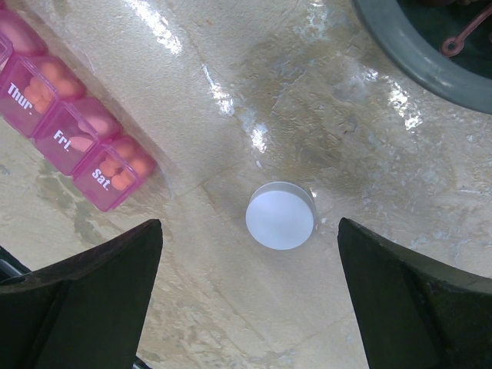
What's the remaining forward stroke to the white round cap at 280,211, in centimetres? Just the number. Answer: 1.6
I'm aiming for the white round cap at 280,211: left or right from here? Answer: right
